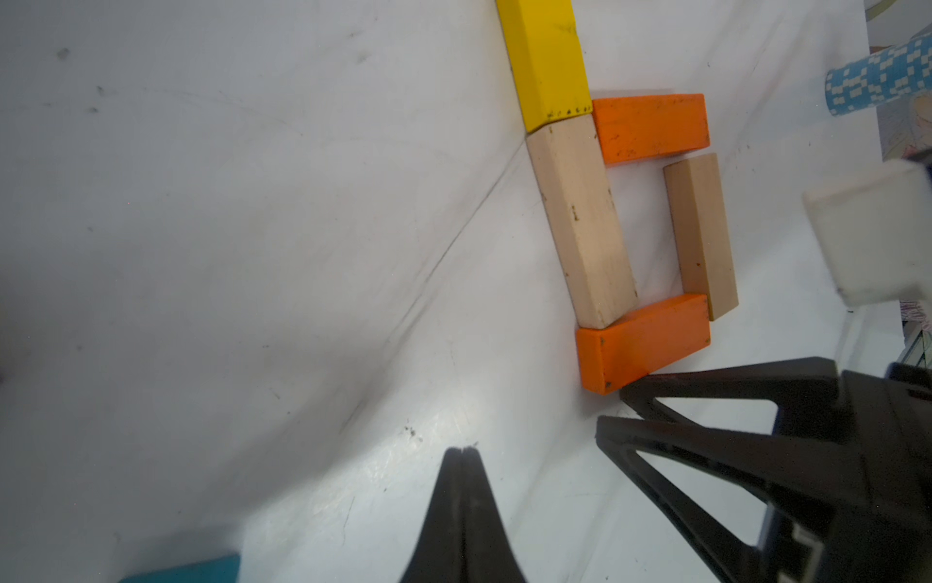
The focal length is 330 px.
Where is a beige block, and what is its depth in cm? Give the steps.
Position in the image: (564, 148)
Edges: (557, 122), (610, 324)
Size in the image = sqrt((610 - 557)^2 + (324 - 122)^2) = 209 px
Physical size: about 8.7 cm
Distance from the camera = focal length * physical size / size in the image = 330 * 8.7 / 209 = 13.7 cm
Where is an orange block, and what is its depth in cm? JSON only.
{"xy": [658, 333], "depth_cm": 16.8}
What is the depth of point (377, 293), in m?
0.120
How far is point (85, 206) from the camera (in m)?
0.087
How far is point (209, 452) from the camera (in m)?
0.098
